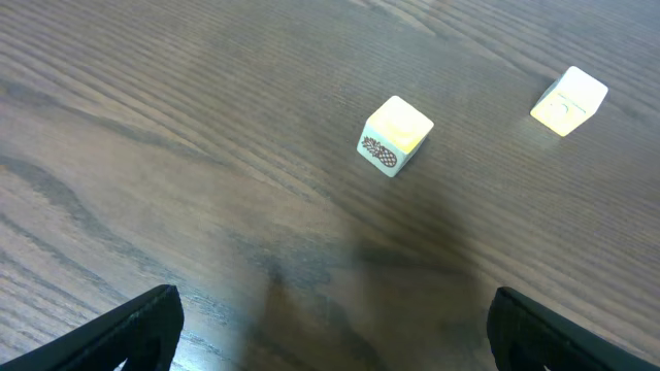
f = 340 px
Prompt: Now determine: the yellow cube at column 395, row 136 or the beige cube at column 569, row 100, which is farther from the camera? Answer in JSON.
Response: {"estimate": "beige cube"}

Prompt: The beige cube at column 569, row 100 width? Answer in millimetres. Answer in JSON.
Response: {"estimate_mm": 32}

